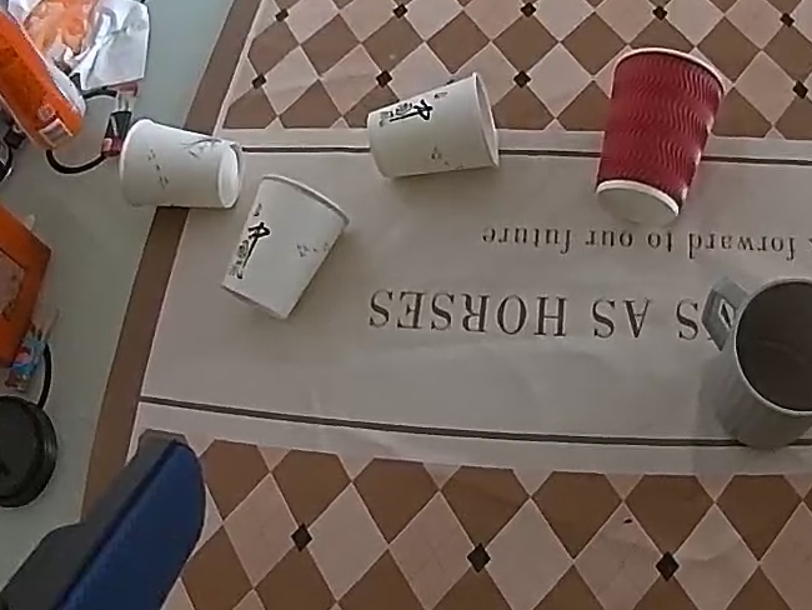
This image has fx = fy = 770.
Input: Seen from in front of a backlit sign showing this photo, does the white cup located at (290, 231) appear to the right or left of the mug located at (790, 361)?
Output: left
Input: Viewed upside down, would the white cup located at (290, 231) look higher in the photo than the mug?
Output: no
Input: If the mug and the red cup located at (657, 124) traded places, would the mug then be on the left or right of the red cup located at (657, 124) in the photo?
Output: left
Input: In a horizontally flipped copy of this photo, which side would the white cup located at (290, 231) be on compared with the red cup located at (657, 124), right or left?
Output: right
